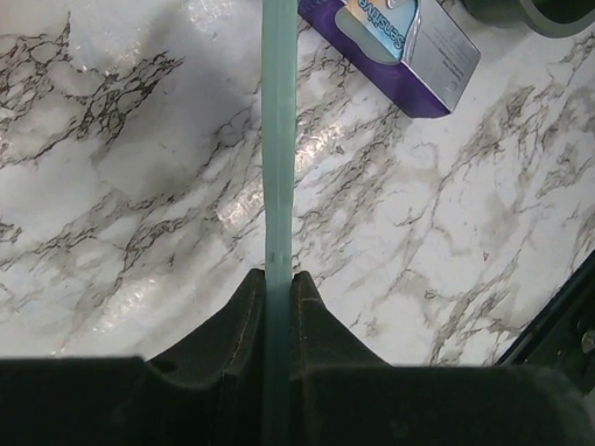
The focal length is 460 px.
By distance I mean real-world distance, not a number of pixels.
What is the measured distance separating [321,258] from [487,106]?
191mm

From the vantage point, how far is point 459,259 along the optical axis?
1.277ft

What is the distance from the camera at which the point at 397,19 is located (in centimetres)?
27.1

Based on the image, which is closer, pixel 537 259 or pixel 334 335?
pixel 334 335

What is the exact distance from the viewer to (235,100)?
27.2 cm

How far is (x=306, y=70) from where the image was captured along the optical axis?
291 mm

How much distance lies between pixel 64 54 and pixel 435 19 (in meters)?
0.214

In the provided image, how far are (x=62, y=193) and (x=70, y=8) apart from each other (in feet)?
0.302

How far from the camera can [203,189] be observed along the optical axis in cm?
27.3

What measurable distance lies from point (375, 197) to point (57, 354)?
0.740 feet

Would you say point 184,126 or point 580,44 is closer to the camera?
point 184,126

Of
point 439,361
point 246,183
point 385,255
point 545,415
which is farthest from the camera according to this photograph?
point 439,361

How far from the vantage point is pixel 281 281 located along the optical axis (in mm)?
124

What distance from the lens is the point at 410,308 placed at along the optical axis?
372 millimetres

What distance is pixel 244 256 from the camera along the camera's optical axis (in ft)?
0.962

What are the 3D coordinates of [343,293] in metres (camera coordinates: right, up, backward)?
(0.034, -0.052, -0.337)

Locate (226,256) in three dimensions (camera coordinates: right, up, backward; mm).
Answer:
(-44, -21, -288)

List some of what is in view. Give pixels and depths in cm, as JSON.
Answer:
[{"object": "handle", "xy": [279, 112], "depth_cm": 12.7}]
